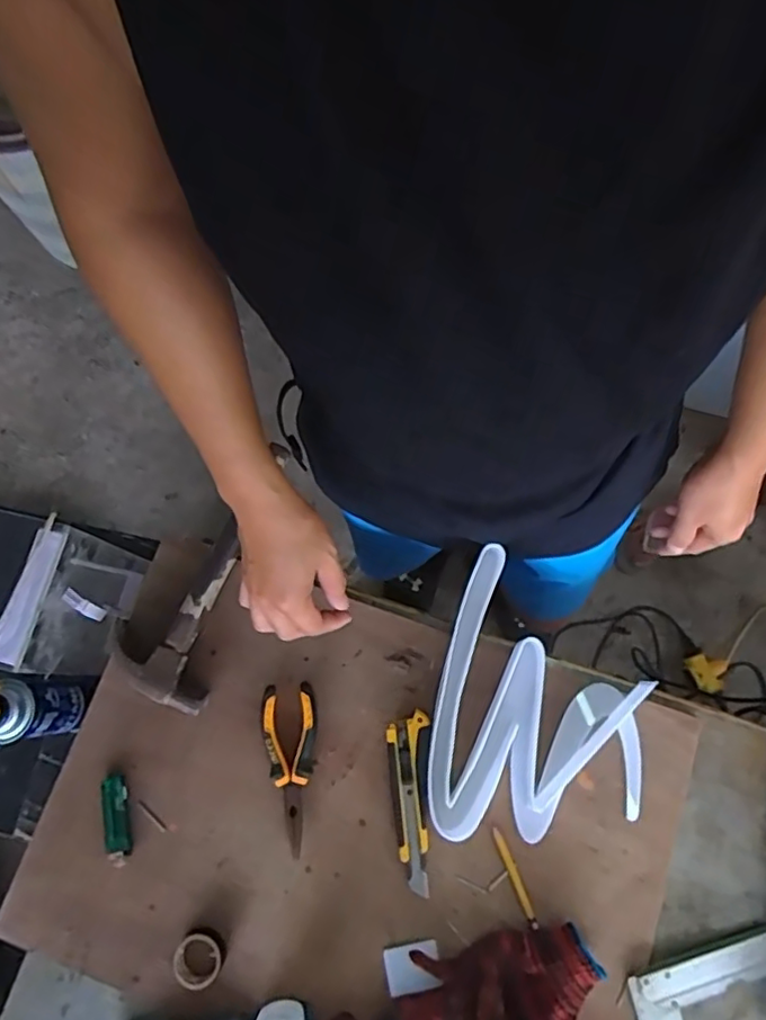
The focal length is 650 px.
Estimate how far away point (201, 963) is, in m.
0.593
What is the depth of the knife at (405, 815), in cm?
63.7
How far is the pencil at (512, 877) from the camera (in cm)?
61.7
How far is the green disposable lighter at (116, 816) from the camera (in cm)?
64.3
